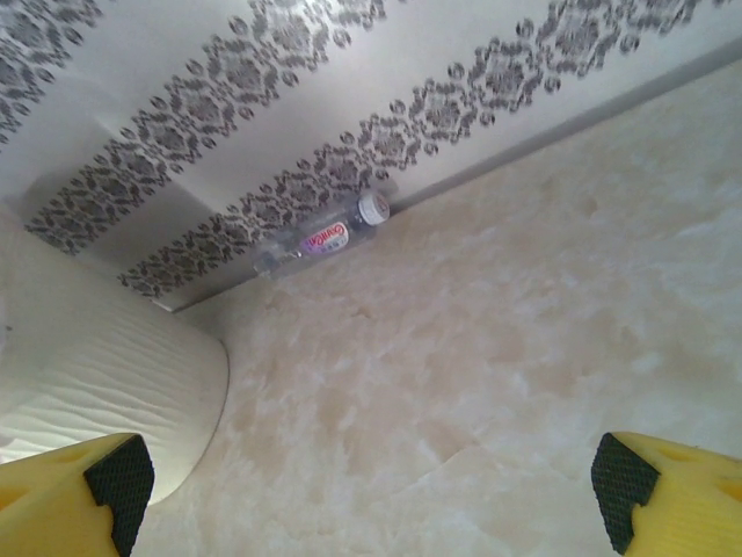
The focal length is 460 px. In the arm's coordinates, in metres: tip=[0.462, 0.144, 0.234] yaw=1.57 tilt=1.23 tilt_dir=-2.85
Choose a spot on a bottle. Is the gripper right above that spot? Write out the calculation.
Bottle: at (346, 223)
Spot straight below the gripper: below the picture
Offset right in the picture ≈ -0.168 m
Offset up in the picture ≈ 0.314 m
Picture right, in the arm's axes = (cos(yaw), sin(yaw)) = (cos(1.57), sin(1.57)) = (0.001, 1.000)
Picture up, in the arm's axes = (-sin(yaw), cos(yaw)) = (-1.000, 0.001)
Move = offset right * picture right + offset up * picture up = -0.168 * (0.001, 1.000) + 0.314 * (-1.000, 0.001) = (-0.314, -0.168) m
New position = tip + move = (0.462, 0.144) + (-0.314, -0.168) = (0.148, -0.024) m
Distance to move = sqrt((-0.314)^2 + (-0.168)^2) = 0.356 m
Lined up (within 0.02 m)? 0.356 >= 0.02, so no
